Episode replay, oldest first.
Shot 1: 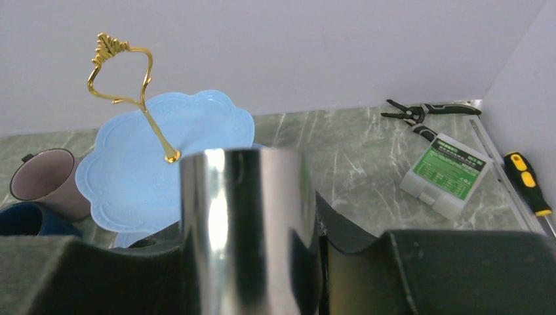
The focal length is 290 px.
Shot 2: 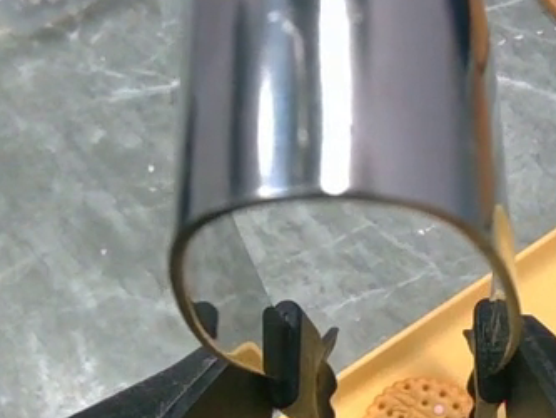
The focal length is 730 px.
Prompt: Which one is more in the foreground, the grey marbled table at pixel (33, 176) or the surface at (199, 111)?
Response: surface at (199, 111)

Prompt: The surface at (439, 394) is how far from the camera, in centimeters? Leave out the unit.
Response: 28.1

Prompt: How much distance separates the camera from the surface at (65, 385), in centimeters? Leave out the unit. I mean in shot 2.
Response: 32.7

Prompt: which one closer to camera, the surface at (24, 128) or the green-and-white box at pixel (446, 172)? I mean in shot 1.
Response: green-and-white box at pixel (446, 172)

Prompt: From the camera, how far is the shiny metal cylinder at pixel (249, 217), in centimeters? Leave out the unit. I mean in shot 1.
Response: 8.0

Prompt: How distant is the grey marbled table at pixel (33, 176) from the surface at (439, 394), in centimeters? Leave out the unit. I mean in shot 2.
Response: 21.9

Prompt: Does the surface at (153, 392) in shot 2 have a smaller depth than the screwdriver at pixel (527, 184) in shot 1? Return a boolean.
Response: true

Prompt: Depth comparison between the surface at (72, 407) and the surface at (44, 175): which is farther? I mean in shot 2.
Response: surface at (44, 175)

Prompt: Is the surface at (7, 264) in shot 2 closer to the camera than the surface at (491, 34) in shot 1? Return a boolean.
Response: true

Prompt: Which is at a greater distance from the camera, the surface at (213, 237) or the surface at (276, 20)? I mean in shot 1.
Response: surface at (276, 20)

